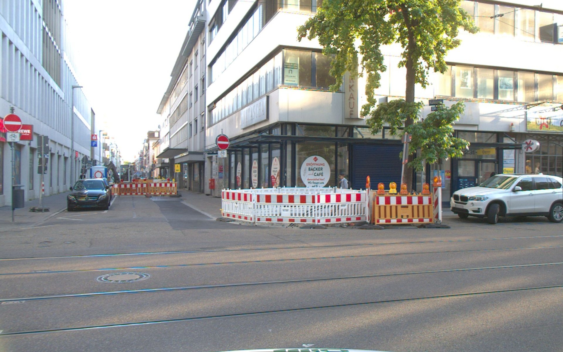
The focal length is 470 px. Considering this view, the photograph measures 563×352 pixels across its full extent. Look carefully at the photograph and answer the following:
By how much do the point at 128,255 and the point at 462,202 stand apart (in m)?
12.8

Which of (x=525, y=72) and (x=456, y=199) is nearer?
(x=456, y=199)

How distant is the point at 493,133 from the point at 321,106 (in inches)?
385

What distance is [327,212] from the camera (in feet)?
59.4

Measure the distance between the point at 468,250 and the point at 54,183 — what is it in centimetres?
3486

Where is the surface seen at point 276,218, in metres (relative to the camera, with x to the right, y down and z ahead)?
(-0.31, 1.42, 15.68)

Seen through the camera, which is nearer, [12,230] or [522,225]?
[12,230]

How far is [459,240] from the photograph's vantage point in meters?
11.6

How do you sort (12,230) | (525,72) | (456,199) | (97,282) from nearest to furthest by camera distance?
(97,282), (12,230), (456,199), (525,72)

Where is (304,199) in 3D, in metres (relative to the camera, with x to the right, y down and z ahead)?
(0.61, 0.83, 15.35)

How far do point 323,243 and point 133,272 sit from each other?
4809 millimetres

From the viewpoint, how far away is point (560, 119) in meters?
24.4

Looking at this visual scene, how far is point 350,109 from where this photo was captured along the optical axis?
2055 cm

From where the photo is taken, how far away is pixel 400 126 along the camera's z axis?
17761 millimetres

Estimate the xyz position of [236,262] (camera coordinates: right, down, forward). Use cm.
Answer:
(-91, 156, 870)

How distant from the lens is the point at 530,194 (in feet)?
57.7

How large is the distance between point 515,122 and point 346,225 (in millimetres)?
12953

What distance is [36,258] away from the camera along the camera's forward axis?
8.97 meters

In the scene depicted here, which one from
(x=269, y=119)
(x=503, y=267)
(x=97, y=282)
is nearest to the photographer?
(x=97, y=282)

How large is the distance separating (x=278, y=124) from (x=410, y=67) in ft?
20.4

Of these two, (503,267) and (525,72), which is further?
(525,72)

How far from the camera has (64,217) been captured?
19.2m

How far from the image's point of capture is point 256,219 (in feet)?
58.1
